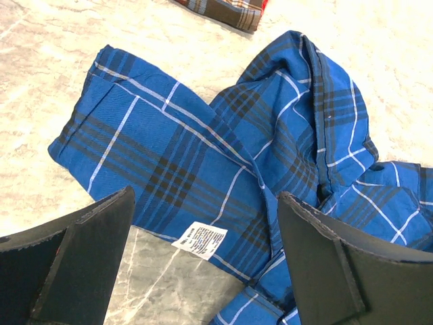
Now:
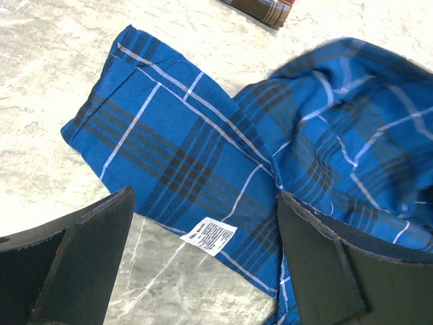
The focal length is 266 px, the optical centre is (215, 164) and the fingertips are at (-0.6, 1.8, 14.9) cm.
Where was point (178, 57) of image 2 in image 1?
[154, 70]
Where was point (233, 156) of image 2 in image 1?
[215, 160]
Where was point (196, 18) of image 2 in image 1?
[172, 31]
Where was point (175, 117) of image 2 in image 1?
[155, 127]
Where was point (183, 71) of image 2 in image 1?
[159, 83]
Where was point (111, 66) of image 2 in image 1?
[90, 84]
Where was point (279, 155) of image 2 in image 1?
[263, 155]
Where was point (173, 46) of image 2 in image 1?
[149, 60]
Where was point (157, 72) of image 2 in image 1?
[135, 85]
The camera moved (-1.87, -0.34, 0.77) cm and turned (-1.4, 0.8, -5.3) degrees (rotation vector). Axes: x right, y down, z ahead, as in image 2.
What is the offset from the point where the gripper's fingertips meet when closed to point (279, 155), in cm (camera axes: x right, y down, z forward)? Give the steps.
Same point in image 1: (263, 155)
Lens distortion: small
Without the rotation = (263, 155) rotated by (1.4, -0.8, 5.3) degrees = (260, 153)
Shift in x = 260 − 279 = -19 px
Pixels from centre = 260 − 215 = 45 px
Depth = (focal length × move right − pixels from centre × move ahead) ÷ shift = (266 × (-1.87) − 45 × 0.77) ÷ (-19) = (-497.42 − 34.65) ÷ (-19) = -532.07 ÷ (-19) = 28.0 cm
Right of the camera = (x − centre x) × depth ÷ focal length = (279 − 215) × 28.0 ÷ 266 = 6.7 cm
Down from the camera = (y − centre y) × depth ÷ focal length = (155 − 164) × 28.0 ÷ 266 = -0.9 cm
Offset = (right, down, depth) − fingertips = (6.7, -0.9, 28.0) − (-0.6, 1.8, 14.9) = (7.3, -2.7, 13.1) cm
Between the fingers? no
